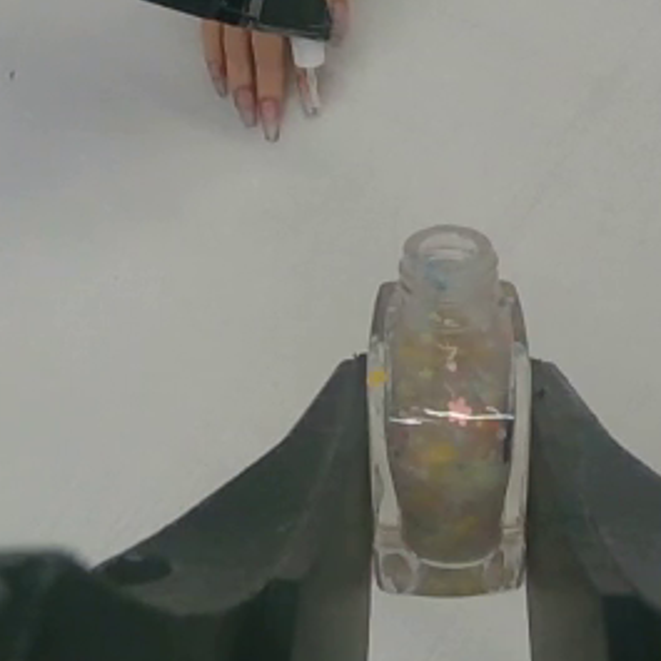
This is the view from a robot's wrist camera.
the bottle at [450, 362] breadth - 0.020m.
length of the bottle at [450, 362] - 0.048m.
